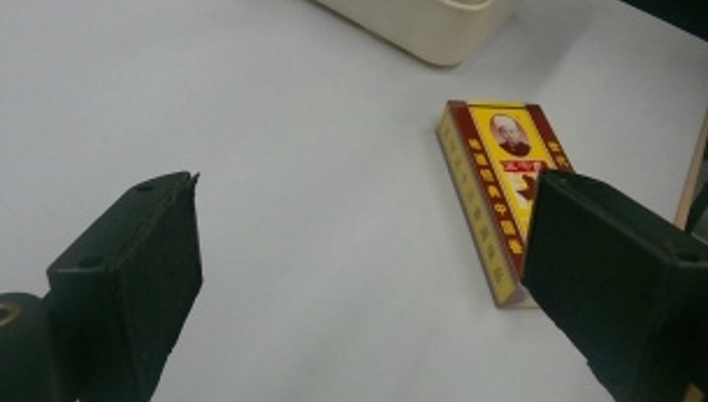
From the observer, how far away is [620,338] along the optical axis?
82 millimetres

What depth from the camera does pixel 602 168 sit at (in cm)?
32.2

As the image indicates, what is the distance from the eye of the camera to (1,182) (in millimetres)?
227

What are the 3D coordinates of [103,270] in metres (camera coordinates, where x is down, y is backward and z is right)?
(0.010, -0.066, -0.034)

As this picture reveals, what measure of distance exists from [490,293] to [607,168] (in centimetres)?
13.8

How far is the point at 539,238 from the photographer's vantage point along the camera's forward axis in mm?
103

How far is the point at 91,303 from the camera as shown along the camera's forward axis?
0.067m

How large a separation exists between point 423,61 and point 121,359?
1.029 ft

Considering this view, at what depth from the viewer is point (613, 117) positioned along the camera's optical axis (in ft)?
1.180

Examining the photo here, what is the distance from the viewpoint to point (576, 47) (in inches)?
16.13

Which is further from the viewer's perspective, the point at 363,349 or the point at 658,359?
the point at 363,349

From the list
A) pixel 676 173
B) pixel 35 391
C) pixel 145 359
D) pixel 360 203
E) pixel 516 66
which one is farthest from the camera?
pixel 516 66

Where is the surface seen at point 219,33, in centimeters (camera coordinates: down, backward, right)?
(-11.0, -33.3, -8.9)

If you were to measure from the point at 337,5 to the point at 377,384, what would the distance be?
0.261 meters

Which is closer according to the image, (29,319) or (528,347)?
(29,319)

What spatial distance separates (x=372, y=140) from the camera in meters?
0.296

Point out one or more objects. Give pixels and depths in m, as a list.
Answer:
- box (507,196): 0.256 m

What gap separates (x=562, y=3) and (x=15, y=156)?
0.433 m
